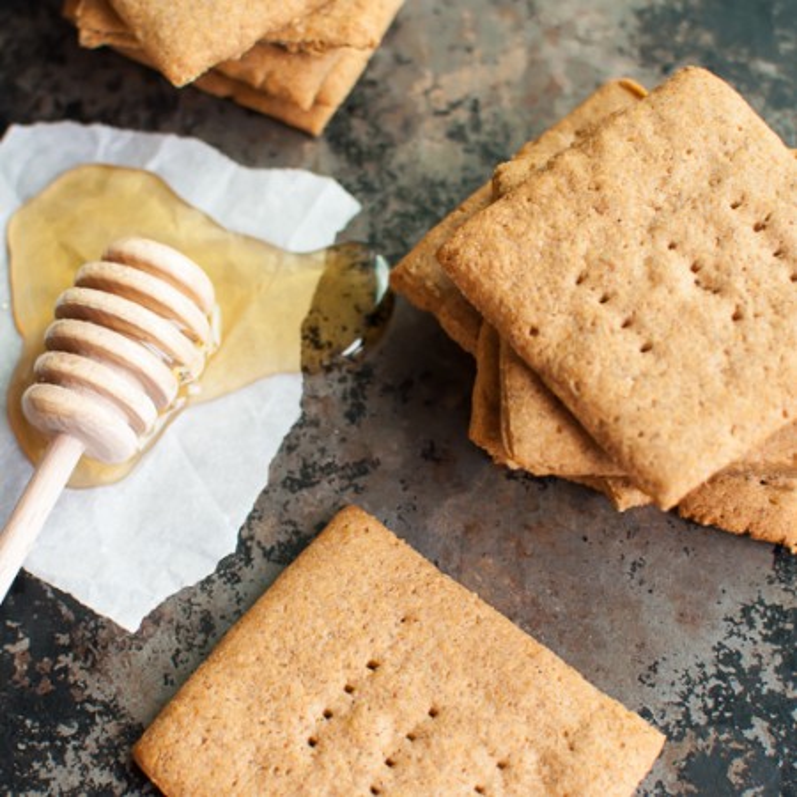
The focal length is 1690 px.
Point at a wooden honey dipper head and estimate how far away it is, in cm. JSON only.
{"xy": [121, 348], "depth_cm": 32.3}
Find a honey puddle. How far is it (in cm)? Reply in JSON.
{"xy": [239, 275], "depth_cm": 35.8}
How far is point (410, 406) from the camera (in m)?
0.348
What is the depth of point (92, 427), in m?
0.321
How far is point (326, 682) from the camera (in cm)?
31.7
